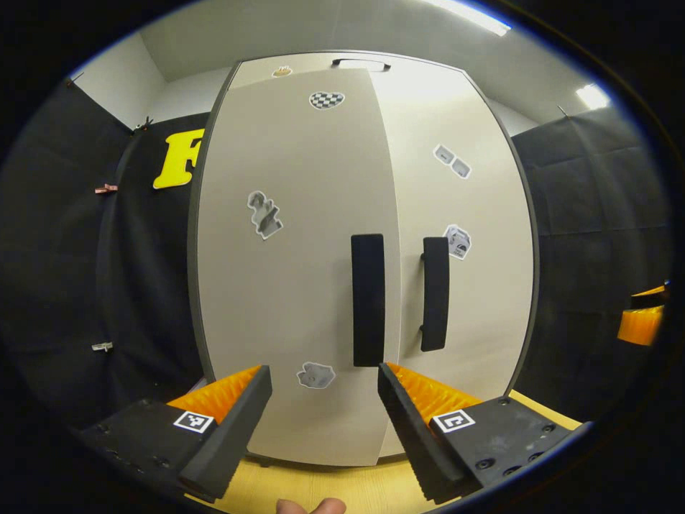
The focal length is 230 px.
> Does the spot at [372, 430] lie farther from the camera than the spot at [183, 226]?
no
> Does the spot at [180, 132] lie farther from the camera than the spot at [474, 234]?
yes
> Does the spot at [226, 210] lie farther from the camera than the spot at [172, 274]?
no
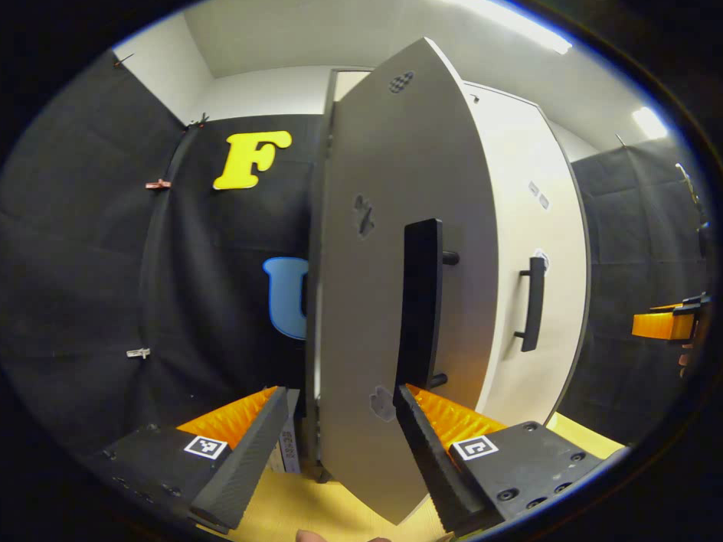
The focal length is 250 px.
> Does the spot at [258, 211] lie farther from the camera than the spot at [379, 222]?
yes
